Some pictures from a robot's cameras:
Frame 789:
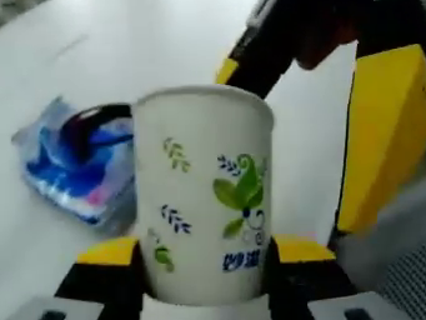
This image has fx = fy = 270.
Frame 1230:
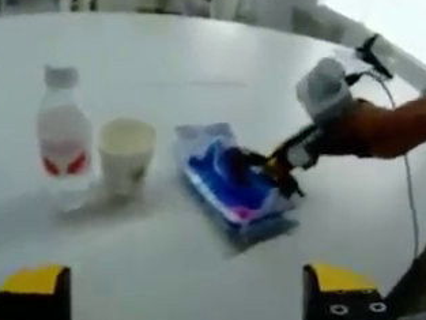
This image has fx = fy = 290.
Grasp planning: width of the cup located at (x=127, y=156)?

5.6 cm

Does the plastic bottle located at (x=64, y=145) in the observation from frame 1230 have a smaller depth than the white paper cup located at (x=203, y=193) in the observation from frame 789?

no

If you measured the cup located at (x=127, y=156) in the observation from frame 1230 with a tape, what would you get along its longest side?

9.6 cm

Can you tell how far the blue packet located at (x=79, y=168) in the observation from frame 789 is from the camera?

24.7 cm

